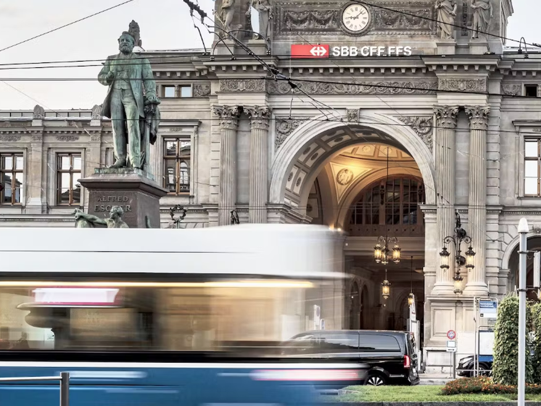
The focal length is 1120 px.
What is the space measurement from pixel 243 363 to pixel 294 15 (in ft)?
117

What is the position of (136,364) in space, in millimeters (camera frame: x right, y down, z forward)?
(-2149, 2583, 18098)

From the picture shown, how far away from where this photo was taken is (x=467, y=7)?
49.9 meters

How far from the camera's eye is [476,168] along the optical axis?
49.9m

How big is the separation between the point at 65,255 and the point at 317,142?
34897 mm

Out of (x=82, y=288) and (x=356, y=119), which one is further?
(x=356, y=119)

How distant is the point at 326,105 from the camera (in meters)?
51.1

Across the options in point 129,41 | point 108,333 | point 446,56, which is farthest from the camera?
point 446,56

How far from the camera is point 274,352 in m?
17.6

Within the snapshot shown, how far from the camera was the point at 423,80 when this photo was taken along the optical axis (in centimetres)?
5047

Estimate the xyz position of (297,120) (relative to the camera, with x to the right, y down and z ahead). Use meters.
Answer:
(1.22, -3.80, 51.69)

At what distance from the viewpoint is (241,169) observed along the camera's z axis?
171ft

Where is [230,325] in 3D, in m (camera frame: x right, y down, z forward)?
(-0.63, 1.94, 17.83)

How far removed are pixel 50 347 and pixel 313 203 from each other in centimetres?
4720

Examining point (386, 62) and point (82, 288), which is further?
point (386, 62)

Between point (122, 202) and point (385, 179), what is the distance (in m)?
43.7

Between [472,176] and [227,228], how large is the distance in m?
33.0

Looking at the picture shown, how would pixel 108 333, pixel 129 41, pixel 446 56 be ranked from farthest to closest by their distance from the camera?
pixel 446 56 → pixel 129 41 → pixel 108 333

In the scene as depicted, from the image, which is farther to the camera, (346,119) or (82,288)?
(346,119)

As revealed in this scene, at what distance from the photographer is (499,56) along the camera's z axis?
49.0m

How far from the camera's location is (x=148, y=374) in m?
18.0

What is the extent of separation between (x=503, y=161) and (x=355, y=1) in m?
9.96

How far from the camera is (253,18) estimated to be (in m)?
50.9
